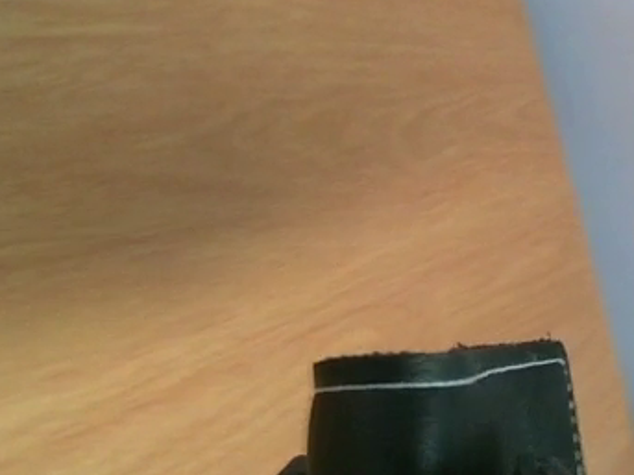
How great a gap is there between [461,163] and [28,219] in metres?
0.28

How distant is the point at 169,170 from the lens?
30.9 cm

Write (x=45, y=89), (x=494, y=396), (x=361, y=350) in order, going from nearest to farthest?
(x=494, y=396)
(x=45, y=89)
(x=361, y=350)

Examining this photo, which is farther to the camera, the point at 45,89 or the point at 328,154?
the point at 328,154

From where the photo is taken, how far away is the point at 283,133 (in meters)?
0.36

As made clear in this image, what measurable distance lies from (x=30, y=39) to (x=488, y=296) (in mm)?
299

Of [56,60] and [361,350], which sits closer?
[56,60]

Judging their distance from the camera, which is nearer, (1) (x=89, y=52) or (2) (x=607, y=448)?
(1) (x=89, y=52)

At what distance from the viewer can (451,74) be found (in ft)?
1.56

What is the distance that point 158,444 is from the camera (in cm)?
28.2

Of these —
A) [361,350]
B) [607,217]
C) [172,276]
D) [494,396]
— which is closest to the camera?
[494,396]

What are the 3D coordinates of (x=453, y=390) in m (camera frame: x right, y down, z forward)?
(0.016, 0.018, 0.083)

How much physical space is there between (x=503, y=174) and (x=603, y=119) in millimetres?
149

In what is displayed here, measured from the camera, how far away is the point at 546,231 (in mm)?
526

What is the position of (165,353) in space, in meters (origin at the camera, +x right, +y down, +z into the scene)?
(-0.058, 0.045, 0.291)

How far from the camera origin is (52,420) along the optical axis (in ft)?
0.84

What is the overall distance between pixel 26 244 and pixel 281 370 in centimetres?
12.0

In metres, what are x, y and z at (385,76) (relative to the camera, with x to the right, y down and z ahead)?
(0.041, -0.095, 0.425)

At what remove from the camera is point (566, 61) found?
596 mm

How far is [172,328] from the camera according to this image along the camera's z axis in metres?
0.30

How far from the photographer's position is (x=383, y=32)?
0.43 meters

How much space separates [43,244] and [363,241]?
0.547ft

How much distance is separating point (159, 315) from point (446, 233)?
7.99 inches
